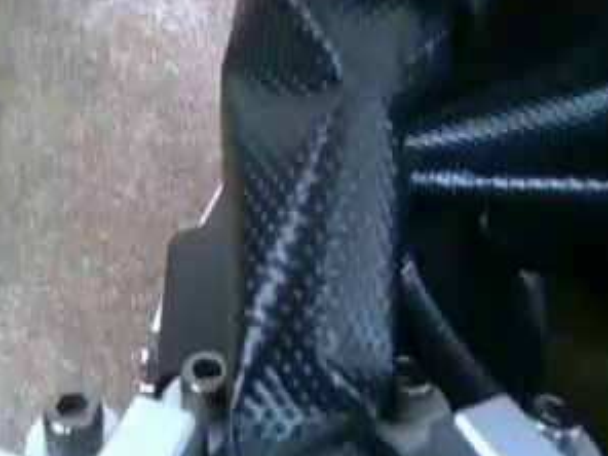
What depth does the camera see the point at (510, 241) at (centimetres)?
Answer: 15cm
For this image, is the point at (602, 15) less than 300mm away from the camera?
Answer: Yes
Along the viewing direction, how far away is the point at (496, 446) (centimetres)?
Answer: 8cm
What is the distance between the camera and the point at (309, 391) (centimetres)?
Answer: 9cm
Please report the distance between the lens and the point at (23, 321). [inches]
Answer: 14in
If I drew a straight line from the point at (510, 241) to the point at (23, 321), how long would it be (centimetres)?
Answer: 28cm
